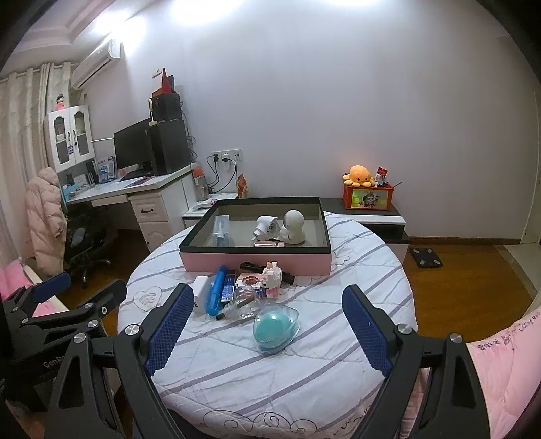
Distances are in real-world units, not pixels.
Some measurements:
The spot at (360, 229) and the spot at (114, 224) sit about 278.4 cm from each other.
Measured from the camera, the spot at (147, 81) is 125.9 cm away.
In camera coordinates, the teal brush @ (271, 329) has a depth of 24.6 cm.
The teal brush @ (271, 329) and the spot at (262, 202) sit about 37.4 cm from each other.
